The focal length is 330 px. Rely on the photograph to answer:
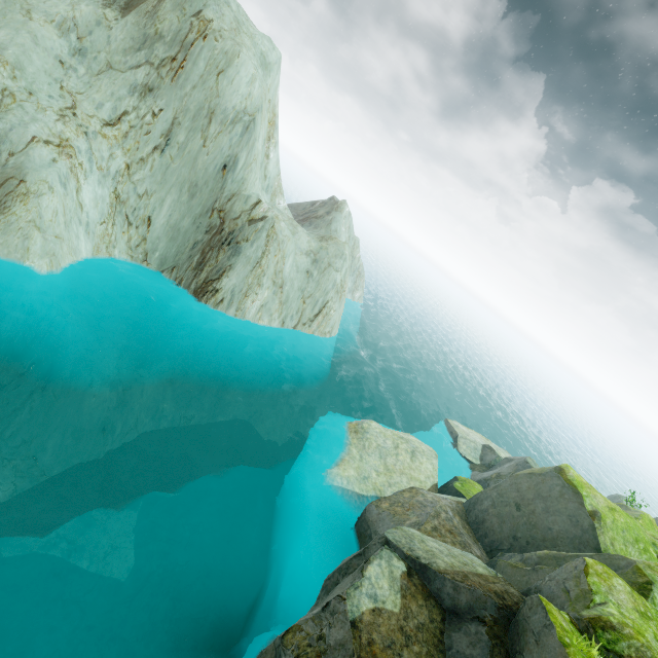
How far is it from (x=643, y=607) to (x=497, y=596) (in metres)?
3.01

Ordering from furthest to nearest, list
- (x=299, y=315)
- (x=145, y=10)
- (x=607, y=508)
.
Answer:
(x=299, y=315) → (x=145, y=10) → (x=607, y=508)

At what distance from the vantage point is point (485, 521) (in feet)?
44.4

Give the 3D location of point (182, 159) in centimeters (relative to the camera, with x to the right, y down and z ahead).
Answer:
(-791, -913, 1777)

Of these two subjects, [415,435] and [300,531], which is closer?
[300,531]

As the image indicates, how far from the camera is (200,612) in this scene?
1138 centimetres

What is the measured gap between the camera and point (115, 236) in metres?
17.5

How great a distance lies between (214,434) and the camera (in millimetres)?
21266

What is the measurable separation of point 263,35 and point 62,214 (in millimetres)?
15102

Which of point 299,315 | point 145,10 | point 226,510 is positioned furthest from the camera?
point 299,315

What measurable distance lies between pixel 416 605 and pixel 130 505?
36.2 feet

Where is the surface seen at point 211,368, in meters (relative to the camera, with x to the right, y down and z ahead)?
(-7.41, 2.49, 20.70)

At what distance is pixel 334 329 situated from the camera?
27.3 meters

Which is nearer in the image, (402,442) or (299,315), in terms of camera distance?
(402,442)

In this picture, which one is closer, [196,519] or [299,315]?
[196,519]

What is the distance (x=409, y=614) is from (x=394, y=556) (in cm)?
114

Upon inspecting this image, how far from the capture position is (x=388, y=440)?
61.1 ft

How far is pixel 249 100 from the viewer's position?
1806 cm

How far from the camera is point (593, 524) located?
37.4 ft

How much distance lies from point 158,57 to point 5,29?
5.69 m

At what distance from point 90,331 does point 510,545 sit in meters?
20.5

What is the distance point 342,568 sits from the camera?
8.91m

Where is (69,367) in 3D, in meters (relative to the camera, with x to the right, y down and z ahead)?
(-11.81, 1.75, 14.97)
